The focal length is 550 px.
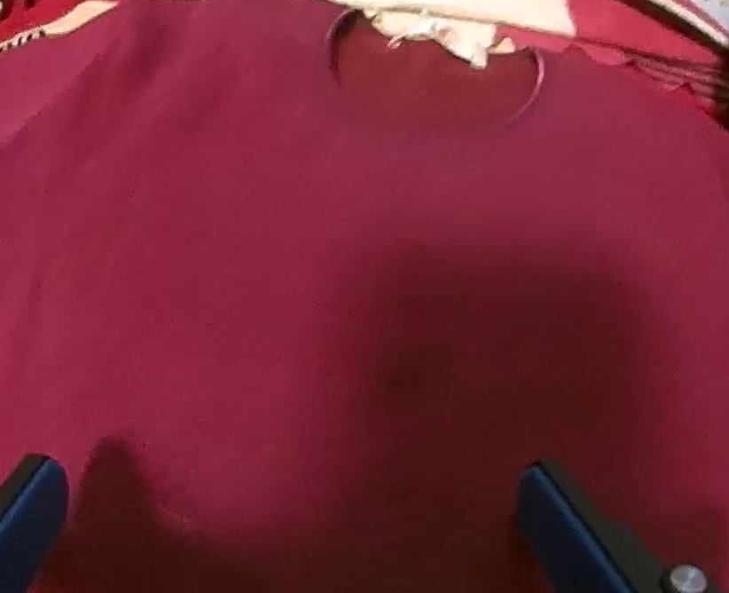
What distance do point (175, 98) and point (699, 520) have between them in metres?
0.230

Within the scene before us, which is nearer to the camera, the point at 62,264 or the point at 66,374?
the point at 66,374

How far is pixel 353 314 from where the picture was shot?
148mm

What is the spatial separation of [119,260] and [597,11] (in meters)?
0.279

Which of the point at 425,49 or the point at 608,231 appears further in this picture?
the point at 425,49

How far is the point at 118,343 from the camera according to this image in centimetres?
13.8

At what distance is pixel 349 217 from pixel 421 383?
0.059 meters

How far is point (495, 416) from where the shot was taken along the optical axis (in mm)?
134

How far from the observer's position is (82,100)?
195 millimetres

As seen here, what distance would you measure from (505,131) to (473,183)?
0.118 ft

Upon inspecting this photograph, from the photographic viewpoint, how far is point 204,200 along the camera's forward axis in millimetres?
168

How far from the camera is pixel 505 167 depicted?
186 mm

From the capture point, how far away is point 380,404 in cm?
13.4

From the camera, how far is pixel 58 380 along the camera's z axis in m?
0.129

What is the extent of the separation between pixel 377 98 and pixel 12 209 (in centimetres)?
14.6

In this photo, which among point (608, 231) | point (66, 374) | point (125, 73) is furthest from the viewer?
point (125, 73)

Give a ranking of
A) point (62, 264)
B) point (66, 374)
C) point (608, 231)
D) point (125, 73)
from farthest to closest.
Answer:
point (125, 73) > point (608, 231) > point (62, 264) > point (66, 374)

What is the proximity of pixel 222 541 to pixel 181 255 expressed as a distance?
8.5cm

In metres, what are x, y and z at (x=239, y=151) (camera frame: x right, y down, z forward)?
(-0.043, -0.051, 0.182)

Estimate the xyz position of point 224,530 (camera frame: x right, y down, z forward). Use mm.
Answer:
(-31, 54, 113)

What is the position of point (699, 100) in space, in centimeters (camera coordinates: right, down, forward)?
(19.1, -10.7, 24.9)

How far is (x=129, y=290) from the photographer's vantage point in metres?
0.147
